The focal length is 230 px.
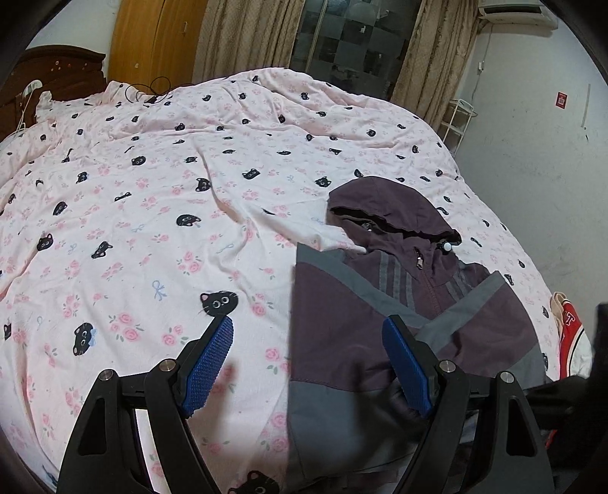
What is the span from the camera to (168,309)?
0.165 meters

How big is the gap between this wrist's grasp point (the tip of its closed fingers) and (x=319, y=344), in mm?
42

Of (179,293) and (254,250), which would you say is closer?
(179,293)

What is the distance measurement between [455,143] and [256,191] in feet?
7.115

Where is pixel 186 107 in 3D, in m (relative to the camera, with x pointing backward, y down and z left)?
(-0.556, -0.472, 0.375)

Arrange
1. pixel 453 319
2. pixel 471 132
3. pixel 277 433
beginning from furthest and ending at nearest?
pixel 471 132 → pixel 453 319 → pixel 277 433

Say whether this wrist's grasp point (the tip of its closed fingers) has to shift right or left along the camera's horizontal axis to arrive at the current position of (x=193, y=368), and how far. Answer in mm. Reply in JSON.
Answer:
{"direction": "left", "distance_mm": 38}

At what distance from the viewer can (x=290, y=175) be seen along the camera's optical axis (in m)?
0.399

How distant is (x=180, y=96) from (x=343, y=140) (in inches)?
23.08

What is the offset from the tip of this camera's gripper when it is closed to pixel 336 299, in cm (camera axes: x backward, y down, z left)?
(-5.8, 0.1, -2.7)

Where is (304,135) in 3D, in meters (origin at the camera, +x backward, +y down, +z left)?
(-0.624, -0.357, -0.002)

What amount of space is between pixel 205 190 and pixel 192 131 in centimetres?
39.8

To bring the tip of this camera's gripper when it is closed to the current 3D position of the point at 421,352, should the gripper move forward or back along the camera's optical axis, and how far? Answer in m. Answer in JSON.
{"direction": "back", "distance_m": 0.054}

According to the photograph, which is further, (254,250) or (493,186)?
(493,186)

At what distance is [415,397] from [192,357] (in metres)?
0.081

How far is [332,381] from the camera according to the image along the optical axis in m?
0.140

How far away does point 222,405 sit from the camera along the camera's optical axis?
121 millimetres

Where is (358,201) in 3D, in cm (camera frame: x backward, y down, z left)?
(-32.9, -8.1, -7.9)

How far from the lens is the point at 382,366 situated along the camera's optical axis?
15.1cm

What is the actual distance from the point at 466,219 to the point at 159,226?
61.4 centimetres

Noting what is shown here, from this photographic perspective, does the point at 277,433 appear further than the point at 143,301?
No

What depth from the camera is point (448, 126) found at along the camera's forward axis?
59.22 inches

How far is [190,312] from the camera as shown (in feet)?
0.559

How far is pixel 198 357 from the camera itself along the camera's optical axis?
0.239 feet

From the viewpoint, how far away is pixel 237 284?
205 millimetres

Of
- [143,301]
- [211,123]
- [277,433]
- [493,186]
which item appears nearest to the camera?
[277,433]

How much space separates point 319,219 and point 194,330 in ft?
0.743
